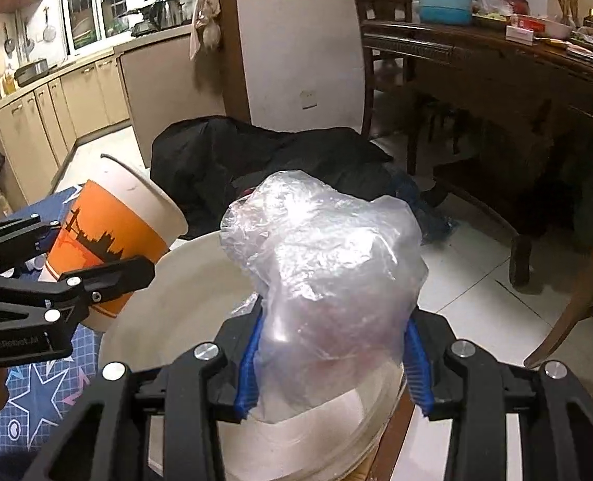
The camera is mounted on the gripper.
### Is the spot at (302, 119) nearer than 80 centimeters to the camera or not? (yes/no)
no

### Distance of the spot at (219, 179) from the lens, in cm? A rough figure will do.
121

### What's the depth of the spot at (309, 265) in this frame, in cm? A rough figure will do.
10

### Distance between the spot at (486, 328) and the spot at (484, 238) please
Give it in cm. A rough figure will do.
41

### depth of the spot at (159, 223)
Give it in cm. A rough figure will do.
16

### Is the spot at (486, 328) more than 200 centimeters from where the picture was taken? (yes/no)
no

